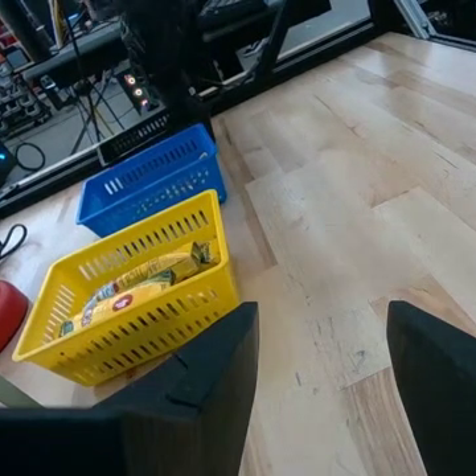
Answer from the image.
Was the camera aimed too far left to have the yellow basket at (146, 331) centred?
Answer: No.
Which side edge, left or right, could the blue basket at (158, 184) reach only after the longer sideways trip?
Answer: Right.
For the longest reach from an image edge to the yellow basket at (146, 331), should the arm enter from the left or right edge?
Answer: Right.
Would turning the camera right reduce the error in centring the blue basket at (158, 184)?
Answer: No.
